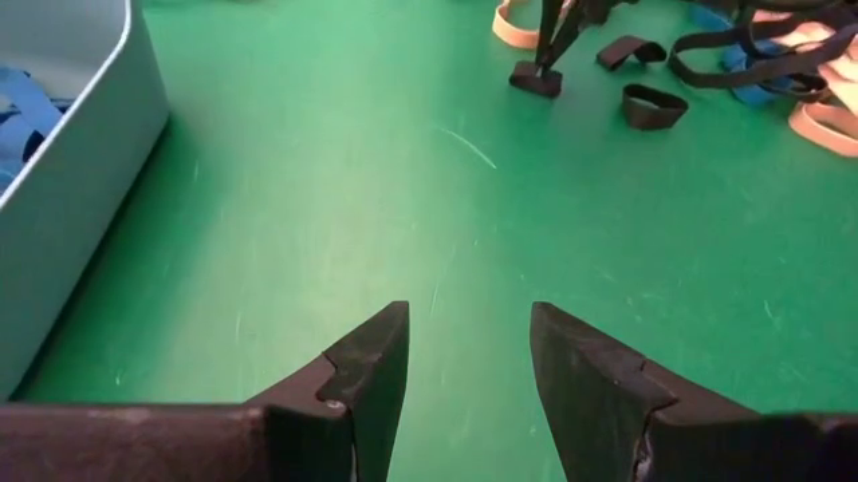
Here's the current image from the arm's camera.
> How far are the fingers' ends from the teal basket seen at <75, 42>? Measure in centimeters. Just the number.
32.4
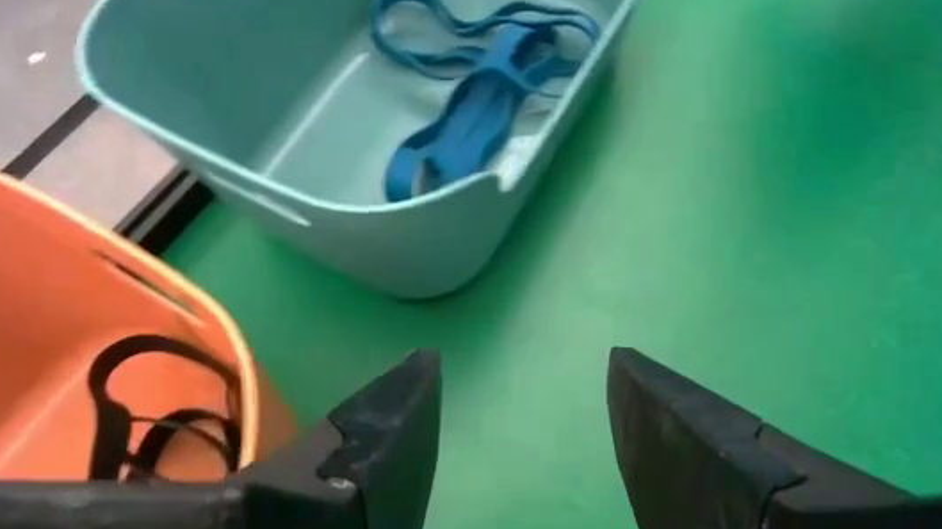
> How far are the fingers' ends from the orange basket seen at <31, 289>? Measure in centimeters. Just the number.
24.9
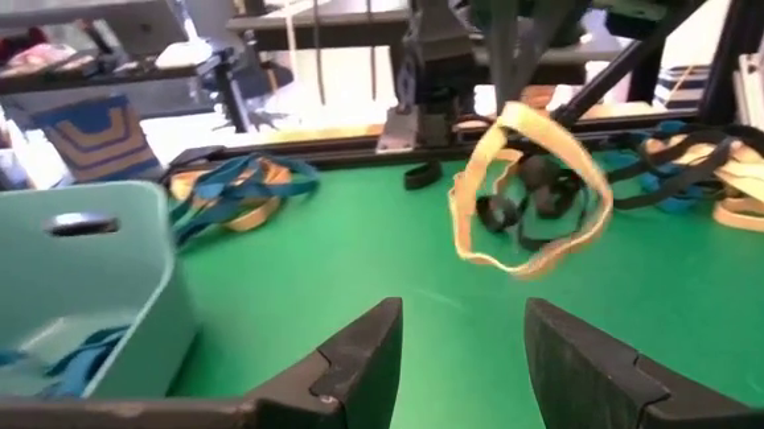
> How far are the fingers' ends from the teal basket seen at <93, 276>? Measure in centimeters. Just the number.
36.7
